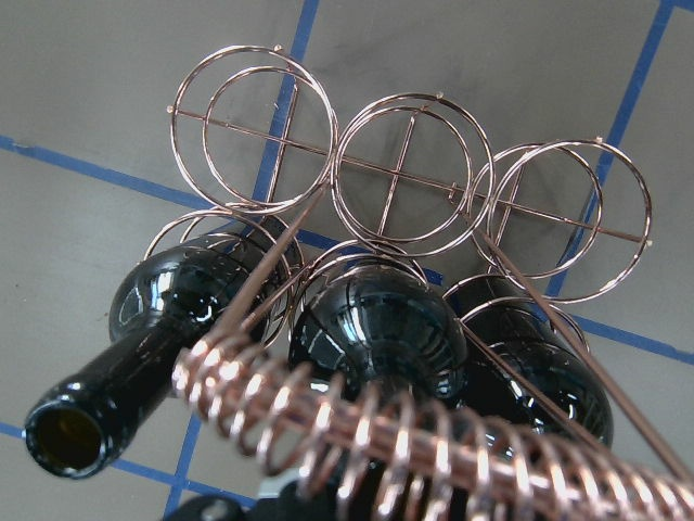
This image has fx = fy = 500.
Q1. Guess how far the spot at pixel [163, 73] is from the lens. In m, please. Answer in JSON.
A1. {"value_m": 0.366}

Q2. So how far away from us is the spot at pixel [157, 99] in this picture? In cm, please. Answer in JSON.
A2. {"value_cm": 37.0}

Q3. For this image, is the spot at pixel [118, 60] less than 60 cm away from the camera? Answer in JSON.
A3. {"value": true}

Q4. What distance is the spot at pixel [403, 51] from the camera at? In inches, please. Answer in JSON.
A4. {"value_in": 14.0}

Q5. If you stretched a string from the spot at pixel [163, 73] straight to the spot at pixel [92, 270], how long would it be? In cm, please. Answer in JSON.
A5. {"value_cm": 16.4}

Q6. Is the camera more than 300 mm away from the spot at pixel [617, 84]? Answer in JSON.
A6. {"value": true}

